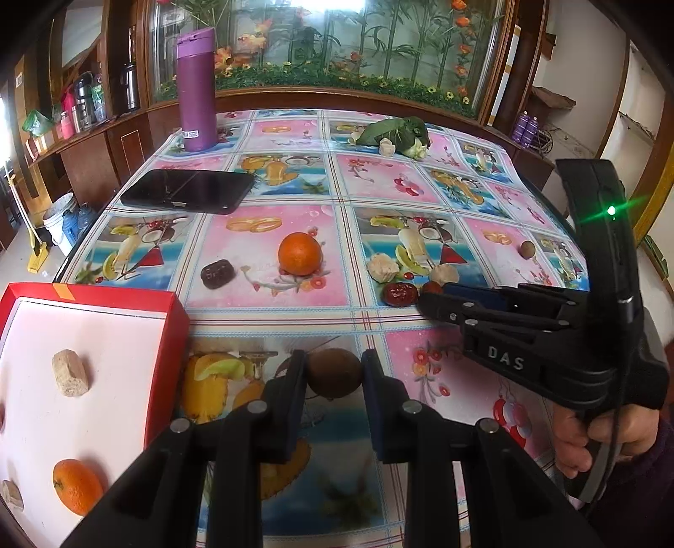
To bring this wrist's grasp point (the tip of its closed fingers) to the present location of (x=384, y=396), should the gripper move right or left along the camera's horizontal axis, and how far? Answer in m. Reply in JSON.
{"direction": "right", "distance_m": 0.018}

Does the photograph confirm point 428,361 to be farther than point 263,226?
No

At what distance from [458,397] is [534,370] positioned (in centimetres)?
8.3

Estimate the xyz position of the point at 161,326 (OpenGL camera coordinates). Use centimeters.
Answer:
(-11.3, -2.4, -14.2)

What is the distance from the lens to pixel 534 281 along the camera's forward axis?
0.243 m

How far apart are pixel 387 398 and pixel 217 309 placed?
14.0 cm

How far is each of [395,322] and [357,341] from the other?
0.111 feet

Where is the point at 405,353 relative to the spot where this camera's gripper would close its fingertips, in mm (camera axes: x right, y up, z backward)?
(50, -9, -40)

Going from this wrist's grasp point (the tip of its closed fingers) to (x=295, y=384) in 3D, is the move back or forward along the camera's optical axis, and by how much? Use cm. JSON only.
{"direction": "back", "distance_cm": 3.7}

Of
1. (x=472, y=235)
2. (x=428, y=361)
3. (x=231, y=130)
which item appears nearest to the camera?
(x=428, y=361)

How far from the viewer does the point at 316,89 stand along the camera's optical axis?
928mm

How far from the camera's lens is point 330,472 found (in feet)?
0.384

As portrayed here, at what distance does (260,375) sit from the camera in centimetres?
15.0

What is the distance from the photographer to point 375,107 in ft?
3.283

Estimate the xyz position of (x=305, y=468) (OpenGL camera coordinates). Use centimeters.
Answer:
(-1.5, -9.7, -11.7)

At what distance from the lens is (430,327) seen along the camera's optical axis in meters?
0.186

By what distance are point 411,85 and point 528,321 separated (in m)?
1.421

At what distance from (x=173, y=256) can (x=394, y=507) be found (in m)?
0.254

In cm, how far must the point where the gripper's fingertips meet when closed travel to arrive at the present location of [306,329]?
4.8

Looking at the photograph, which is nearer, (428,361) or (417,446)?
(417,446)

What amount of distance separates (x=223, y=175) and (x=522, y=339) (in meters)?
0.326

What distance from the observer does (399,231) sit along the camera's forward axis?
0.834 ft

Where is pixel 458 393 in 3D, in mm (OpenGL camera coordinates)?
(87, -71, -154)

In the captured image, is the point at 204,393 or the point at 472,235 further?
the point at 472,235

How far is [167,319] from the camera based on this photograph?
4.59 inches

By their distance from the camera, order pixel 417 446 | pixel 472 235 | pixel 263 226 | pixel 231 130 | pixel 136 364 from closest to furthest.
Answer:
pixel 417 446 < pixel 136 364 < pixel 263 226 < pixel 472 235 < pixel 231 130

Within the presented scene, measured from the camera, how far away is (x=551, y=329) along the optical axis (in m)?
0.096
